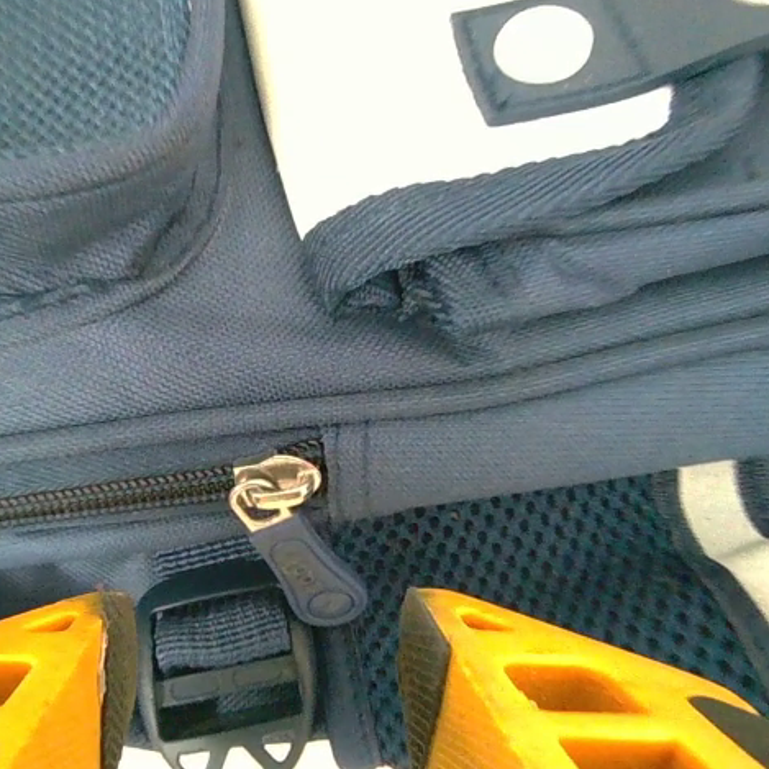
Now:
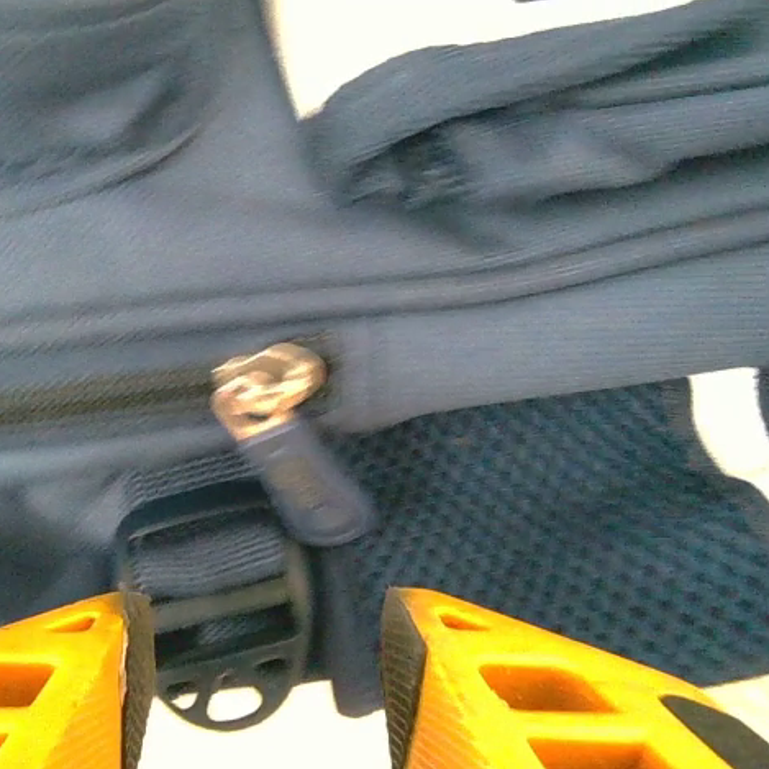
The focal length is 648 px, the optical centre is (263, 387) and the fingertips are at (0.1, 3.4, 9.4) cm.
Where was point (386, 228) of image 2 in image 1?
[376, 342]
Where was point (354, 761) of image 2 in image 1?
out of view
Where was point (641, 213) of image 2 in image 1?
[617, 327]
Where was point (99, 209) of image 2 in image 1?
[109, 331]
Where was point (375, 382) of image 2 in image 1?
[367, 480]
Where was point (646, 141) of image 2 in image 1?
[618, 269]
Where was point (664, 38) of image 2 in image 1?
[632, 182]
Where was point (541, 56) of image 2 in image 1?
[519, 196]
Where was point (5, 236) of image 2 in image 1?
[25, 361]
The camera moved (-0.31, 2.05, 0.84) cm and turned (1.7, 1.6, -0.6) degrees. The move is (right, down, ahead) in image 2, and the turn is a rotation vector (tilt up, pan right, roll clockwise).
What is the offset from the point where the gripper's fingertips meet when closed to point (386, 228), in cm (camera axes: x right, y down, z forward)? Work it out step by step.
In image 1: (376, 342)
Lens distortion: small
Without the rotation = (376, 342) rotated by (-1.7, -1.6, 0.6) degrees = (358, 363)
Parallax in y = 363 - 228 = 135 px
Pixels from centre = 363 - 387 = -24 px
Depth = (focal length * move down - pixels from centre * move ahead) / parallax = (648 * 2.05 - (-24) * 0.84) / 135 = (1328.4 - (-20.16)) / 135 = 1348.56 / 135 = 10.0 cm
Right of the camera = (x - centre x) * depth / focal length = (386 - 263) * 10.0 / 648 = 1.9 cm
Down from the camera = (y - centre y) * depth / focal length = (228 - 387) * 10.0 / 648 = -2.5 cm
From the fingertips = (right, down, depth) - fingertips = (1.9, -2.5, 10.0) - (0.1, 3.4, 9.4) = (1.8, -5.9, 0.6) cm
Between the fingers? no
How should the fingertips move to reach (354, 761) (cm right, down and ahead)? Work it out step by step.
In image 1: out of view, so can't triangulate
Depth ~ 14.8 cm
Right of the camera = (x - centre x) * depth / focal length = (354 - 263) * 14.8 / 648 = 2.1 cm
Down from the camera = (y - centre y) * depth / focal length = (761 - 387) * 14.8 / 648 = 8.5 cm
From the fingertips = (right, down, depth) - fingertips = (2.1, 8.5, 14.8) - (0.1, 3.4, 9.4) = (2.0, 5.1, 5.4) cm
Between the fingers? no
